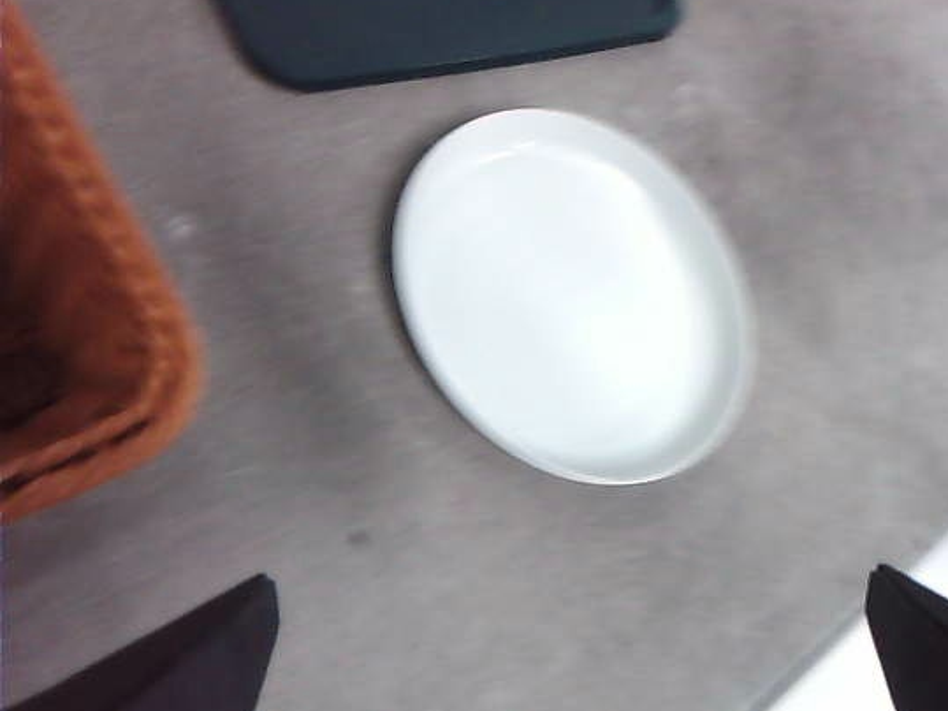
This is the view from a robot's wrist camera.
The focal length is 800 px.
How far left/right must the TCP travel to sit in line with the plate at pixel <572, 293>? Left: 3 mm
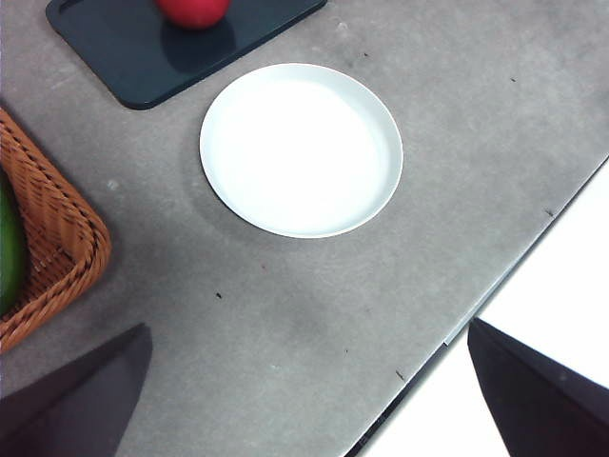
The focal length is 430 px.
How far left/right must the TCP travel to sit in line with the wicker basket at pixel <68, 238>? Left: 183 mm
